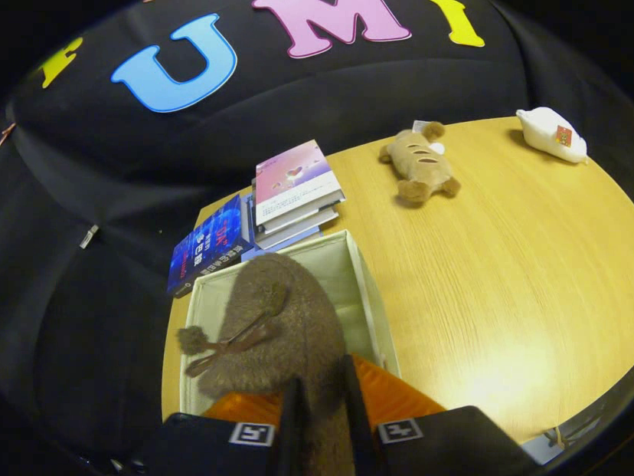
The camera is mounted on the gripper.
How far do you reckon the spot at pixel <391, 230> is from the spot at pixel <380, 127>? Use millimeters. about 433 mm
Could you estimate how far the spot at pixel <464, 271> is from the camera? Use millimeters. about 319 mm
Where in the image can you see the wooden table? <514, 280>
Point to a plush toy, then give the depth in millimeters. <420, 165>, 410 mm
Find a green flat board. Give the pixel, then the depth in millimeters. This image doesn't seem to have a green flat board in it.
